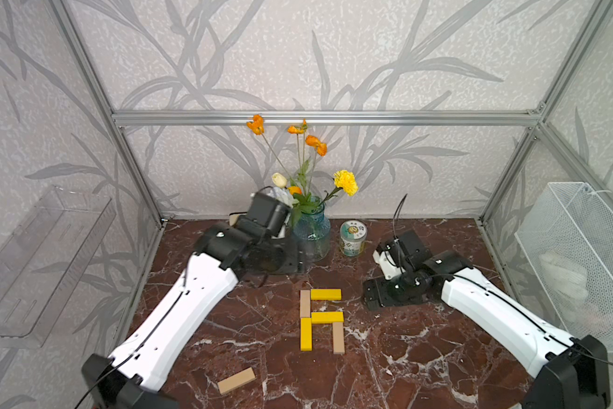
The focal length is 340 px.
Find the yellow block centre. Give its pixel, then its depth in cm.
(318, 317), 97.7 cm
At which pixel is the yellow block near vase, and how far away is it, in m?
(315, 295), 1.032 m
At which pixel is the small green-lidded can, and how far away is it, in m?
(353, 232), 1.079 m
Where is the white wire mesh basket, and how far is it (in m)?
(587, 273), 0.778 m
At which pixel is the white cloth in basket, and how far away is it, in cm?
(569, 280), 77.6 cm
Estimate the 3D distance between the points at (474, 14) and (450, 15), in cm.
5.7
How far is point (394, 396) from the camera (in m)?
0.851
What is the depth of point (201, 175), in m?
1.138
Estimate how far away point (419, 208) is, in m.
1.265
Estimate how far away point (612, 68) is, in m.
0.767
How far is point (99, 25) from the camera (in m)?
0.799
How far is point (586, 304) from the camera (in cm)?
75.3
